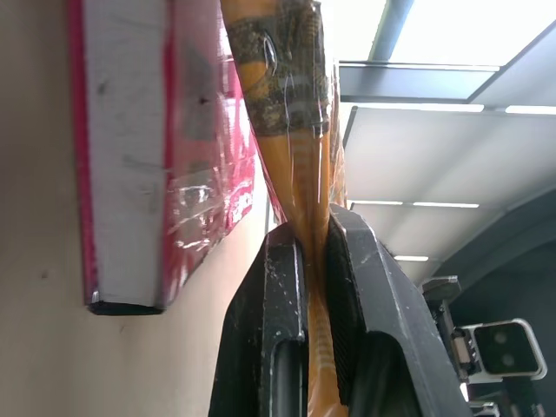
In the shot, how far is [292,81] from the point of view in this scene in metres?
0.072

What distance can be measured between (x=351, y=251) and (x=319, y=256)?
0.41 inches

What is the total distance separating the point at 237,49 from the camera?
0.072 meters

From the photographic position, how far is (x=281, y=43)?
71 mm

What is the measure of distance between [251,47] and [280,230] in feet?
0.131

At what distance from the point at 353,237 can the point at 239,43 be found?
0.156ft

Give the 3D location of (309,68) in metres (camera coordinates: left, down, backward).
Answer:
(-0.007, -0.030, -0.072)

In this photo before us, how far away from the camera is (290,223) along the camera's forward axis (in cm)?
7.8

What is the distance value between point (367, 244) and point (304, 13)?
49mm

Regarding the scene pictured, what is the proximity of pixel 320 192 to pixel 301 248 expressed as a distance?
0.51 inches

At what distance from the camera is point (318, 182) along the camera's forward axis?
75 millimetres

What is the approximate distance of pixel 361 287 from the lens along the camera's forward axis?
6.2 centimetres

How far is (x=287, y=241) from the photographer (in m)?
0.075

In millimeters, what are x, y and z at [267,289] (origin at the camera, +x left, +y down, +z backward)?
(2, 15, -64)

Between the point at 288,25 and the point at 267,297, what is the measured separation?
55mm

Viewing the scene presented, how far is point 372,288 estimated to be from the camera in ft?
0.204

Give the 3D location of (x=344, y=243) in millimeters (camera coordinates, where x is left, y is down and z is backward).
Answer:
(-14, 7, -72)

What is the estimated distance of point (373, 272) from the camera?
0.213 feet
